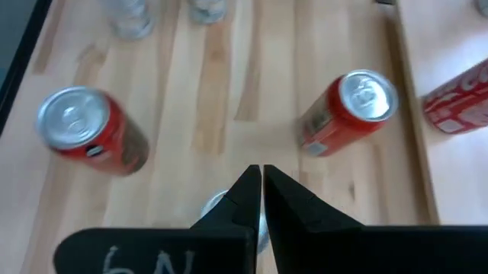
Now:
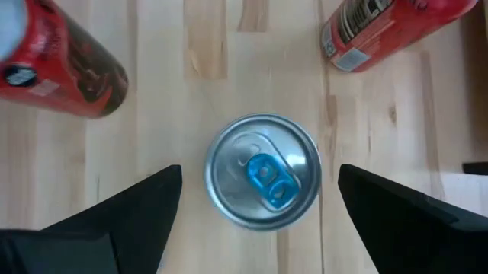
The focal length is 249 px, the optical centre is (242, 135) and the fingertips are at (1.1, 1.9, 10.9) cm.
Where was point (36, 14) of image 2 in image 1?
[112, 116]
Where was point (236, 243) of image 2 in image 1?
out of view
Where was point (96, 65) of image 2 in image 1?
[134, 142]
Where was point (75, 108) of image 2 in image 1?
[111, 169]
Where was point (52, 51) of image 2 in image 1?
[114, 136]
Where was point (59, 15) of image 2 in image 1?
[123, 115]
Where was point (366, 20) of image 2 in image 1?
[321, 125]
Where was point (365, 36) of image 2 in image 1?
[321, 135]
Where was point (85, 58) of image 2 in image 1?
[129, 138]
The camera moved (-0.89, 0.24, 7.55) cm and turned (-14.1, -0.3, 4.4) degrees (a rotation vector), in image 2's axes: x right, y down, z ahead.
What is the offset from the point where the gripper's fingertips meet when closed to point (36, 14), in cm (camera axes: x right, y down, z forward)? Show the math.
Same point in image 1: (112, 116)
Lens distortion: small
Without the rotation = (112, 116) rotated by (14.1, 0.3, -4.4) degrees = (104, 63)
Shift in x = 104 - 36 = 68 px
Pixels from centre = 104 - 242 = -138 px
Depth = (focal length × move right - pixels from centre × move ahead) / shift = (249 × (-0.89) - (-138) × 7.55) / 68 = (-221.61 - (-1041.9)) / 68 = 820.29 / 68 = 12.1 cm
Right of the camera ≈ -10.2 cm
Down from the camera ≈ -5.9 cm
From the fingertips = (right, down, depth) - fingertips = (-10.2, -5.9, 12.1) - (1.1, 1.9, 10.9) = (-11.3, -7.8, 1.2) cm
Would the fingertips close on that exact spot? no
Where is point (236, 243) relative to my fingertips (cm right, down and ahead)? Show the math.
Same point in image 1: out of view, so can't triangulate
Estimated depth ≈ 23.5 cm
Right of the camera = (x - centre x) × depth / focal length = (236 - 242) × 23.5 / 249 = -0.6 cm
Down from the camera = (y - centre y) × depth / focal length = (243 - 135) × 23.5 / 249 = 10.2 cm
From the fingertips = (right, down, depth) - fingertips = (-0.6, 10.2, 23.5) - (1.1, 1.9, 10.9) = (-1.7, 8.3, 12.6) cm
Would the fingertips close on that exact spot? no
